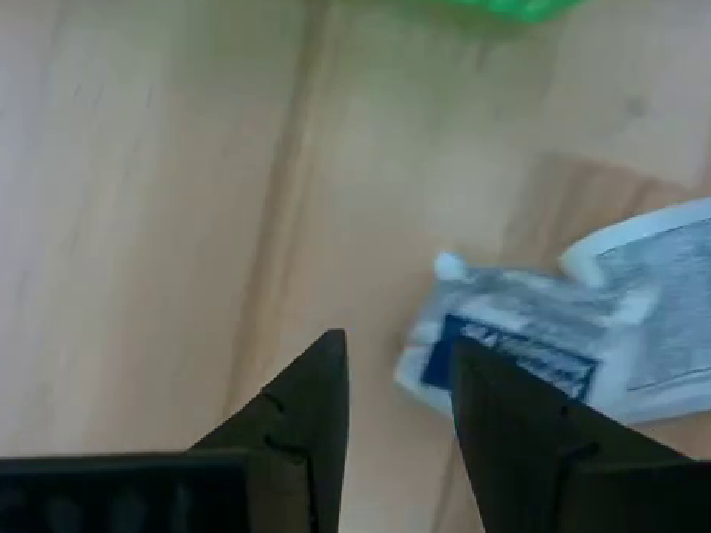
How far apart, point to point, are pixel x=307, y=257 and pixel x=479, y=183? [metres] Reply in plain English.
The segment joining pixel x=307, y=257 and pixel x=479, y=183 has a length of 0.044 metres.
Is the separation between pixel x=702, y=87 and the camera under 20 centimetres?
Yes.
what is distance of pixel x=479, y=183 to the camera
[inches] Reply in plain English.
The z-distance from the camera to pixel x=479, y=183 is 4.7 inches.
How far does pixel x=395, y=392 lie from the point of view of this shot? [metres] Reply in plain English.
In camera coordinates, pixel x=395, y=392 has a depth of 0.121 metres.
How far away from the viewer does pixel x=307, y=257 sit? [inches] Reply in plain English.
From where the picture was taken, pixel x=307, y=257 is about 4.7 inches away.
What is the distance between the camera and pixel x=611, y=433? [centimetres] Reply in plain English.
The camera sees pixel x=611, y=433 at a depth of 6.4 centimetres.
